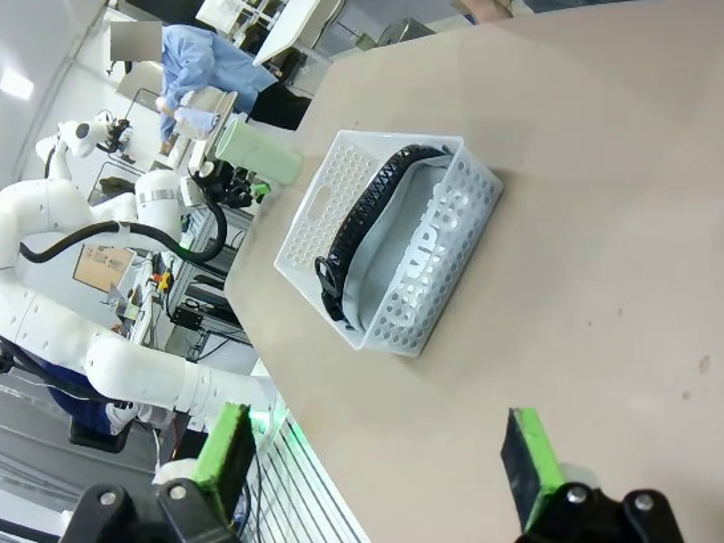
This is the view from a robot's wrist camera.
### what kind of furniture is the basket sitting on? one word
Table

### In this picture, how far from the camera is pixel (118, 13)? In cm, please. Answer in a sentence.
The depth is 436.6cm.

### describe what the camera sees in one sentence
A white perforated plastic basket with a black braided strap in it sits on a beige table, with a green cup at the table's edge and white robot arms and a person in blue in the background.

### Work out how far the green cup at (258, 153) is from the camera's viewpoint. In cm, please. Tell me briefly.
About 90.0cm.

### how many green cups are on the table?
There is one green cup.

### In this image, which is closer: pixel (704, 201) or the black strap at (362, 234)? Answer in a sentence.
That would be pixel (704, 201).

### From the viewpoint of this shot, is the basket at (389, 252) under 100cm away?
yes

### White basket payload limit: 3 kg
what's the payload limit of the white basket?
The white basket's payload limit is 3 kg.

